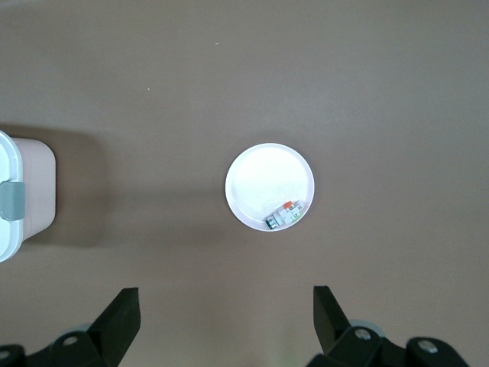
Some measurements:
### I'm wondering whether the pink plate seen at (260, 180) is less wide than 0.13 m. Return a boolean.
False

